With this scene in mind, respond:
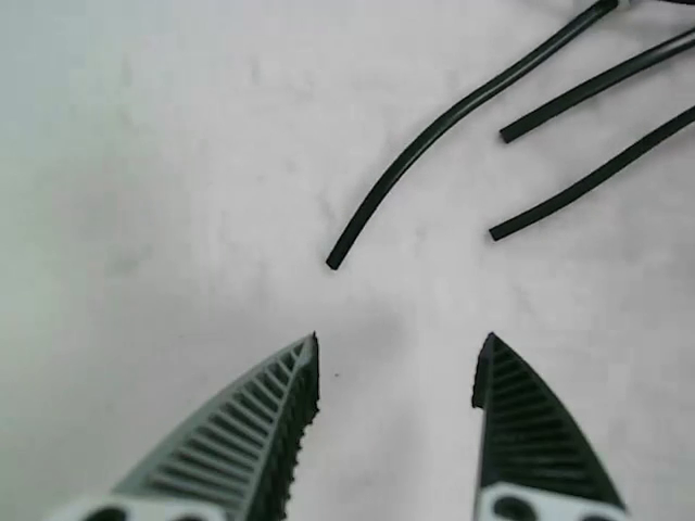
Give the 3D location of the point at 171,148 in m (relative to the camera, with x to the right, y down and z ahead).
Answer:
(-0.053, -0.034, 0.159)

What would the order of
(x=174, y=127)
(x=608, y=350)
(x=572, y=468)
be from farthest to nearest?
1. (x=174, y=127)
2. (x=608, y=350)
3. (x=572, y=468)

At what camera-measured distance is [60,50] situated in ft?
0.548

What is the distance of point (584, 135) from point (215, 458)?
0.128m

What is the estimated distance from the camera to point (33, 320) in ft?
0.533

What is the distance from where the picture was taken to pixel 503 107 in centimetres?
14.5

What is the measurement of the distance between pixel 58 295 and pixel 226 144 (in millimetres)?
74

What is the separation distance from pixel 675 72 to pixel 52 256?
0.198m

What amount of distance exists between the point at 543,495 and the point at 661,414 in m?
0.076

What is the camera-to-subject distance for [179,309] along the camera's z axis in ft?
0.511

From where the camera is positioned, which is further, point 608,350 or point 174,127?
point 174,127

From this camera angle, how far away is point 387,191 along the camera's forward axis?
14.6 cm

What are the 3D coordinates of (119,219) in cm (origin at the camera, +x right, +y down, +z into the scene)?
(-7.0, -1.1, 16.0)

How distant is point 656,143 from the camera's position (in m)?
0.136

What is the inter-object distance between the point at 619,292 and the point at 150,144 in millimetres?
148

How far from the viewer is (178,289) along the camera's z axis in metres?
0.156

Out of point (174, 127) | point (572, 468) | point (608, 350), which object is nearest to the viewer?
point (572, 468)

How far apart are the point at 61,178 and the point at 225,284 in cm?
6.7

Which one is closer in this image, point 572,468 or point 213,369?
point 572,468

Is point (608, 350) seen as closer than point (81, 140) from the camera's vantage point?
Yes

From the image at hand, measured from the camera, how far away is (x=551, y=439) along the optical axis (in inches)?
3.74

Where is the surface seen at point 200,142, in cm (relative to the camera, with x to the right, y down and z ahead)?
(-4.3, -3.6, 15.8)

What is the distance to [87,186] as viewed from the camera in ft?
0.534
